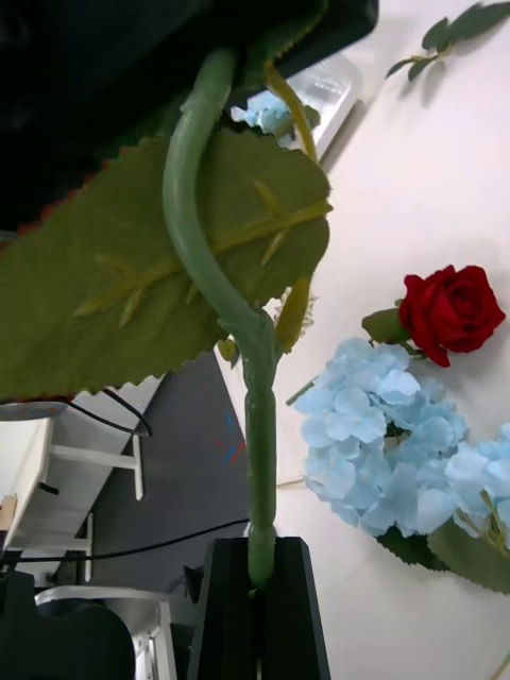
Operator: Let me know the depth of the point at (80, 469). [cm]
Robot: 326.4
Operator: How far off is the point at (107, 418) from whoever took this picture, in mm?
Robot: 3028
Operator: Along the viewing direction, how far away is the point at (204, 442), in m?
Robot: 2.329
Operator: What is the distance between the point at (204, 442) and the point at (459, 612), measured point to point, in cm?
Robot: 207.8
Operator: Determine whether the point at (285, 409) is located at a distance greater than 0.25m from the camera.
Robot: yes
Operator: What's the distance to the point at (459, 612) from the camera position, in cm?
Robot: 32.4
